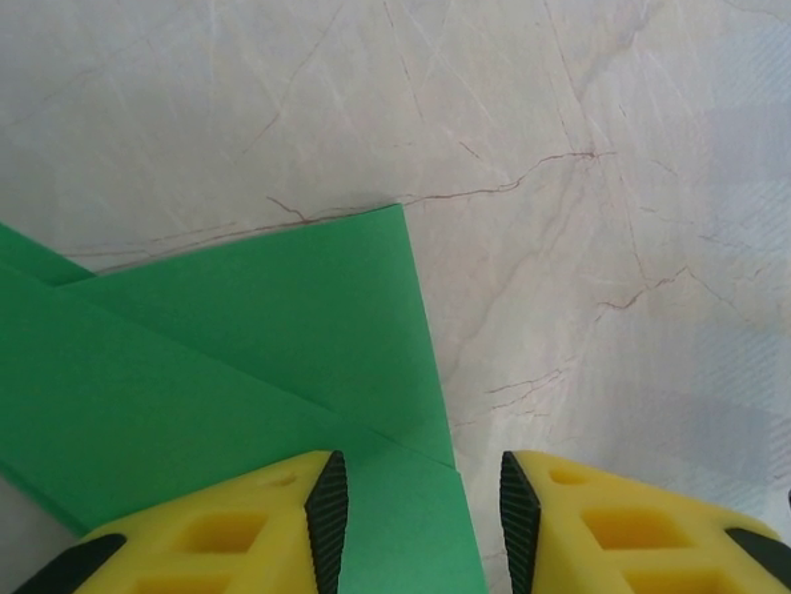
Determine the left-right offset of the green paper at [121, 421] from the fingertips. Use mm. left 42
